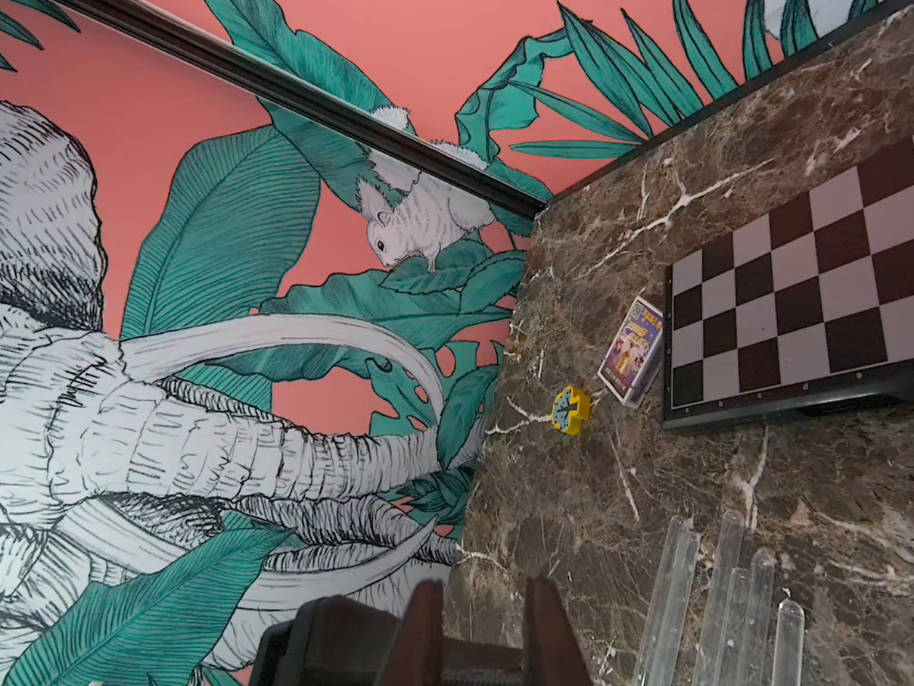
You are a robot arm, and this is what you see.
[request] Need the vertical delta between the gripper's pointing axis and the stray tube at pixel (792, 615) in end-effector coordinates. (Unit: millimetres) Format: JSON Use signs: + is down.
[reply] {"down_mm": 211}
